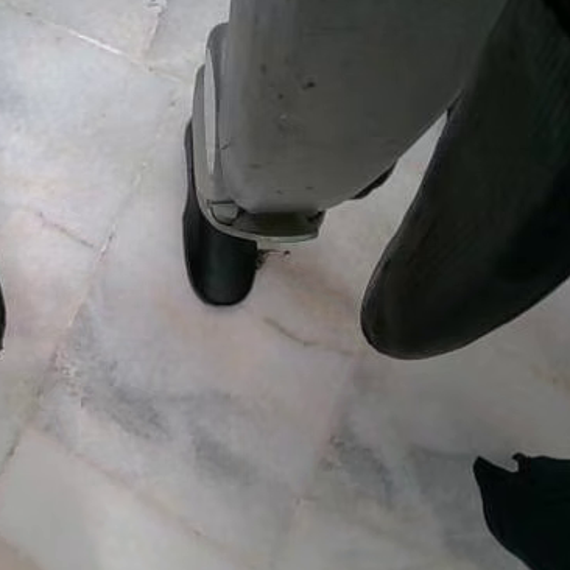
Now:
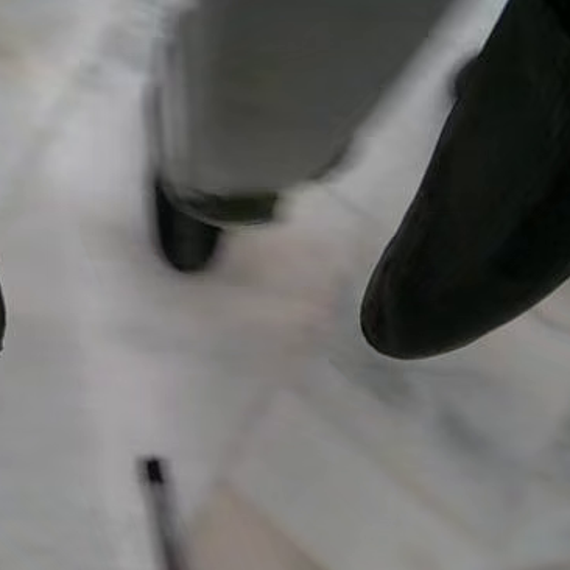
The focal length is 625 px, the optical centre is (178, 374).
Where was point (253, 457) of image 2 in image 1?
[9, 499]
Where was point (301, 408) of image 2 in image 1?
[53, 447]
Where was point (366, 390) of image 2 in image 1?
[117, 424]
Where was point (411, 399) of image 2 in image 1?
[164, 430]
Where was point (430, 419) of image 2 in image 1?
[185, 448]
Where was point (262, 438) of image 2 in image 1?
[17, 480]
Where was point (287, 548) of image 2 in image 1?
out of view
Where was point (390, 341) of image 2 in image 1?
on the gripper
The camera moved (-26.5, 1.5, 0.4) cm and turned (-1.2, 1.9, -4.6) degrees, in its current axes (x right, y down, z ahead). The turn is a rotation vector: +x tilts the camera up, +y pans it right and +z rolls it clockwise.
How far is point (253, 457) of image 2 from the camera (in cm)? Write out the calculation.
In image 1: (9, 499)
Lens distortion: small
Without the rotation = (9, 499) rotated by (1.2, -1.9, 4.6) degrees = (-22, 472)
Disparity in x = -22 - 253 = -275 px
Pixels from centre = -22 - 178 = -200 px
Depth = (focal length * move right - pixels from centre * move ahead) / disparity = (625 * (-26.5) - (-200) * 0.4) / (-275) = (-16562.5 - (-80)) / (-275) = -16482.5 / (-275) = 59.9 cm
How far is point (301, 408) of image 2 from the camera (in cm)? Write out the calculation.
In image 1: (53, 447)
Lens distortion: small
Without the rotation = (53, 447) rotated by (1.2, -1.9, 4.6) degrees = (27, 423)
Disparity in x = 27 - 301 = -274 px
Pixels from centre = 27 - 178 = -151 px
Depth = (focal length * move right - pixels from centre * move ahead) / disparity = (625 * (-26.5) - (-151) * 0.4) / (-274) = (-16562.5 - (-60.4)) / (-274) = -16502.1 / (-274) = 60.2 cm
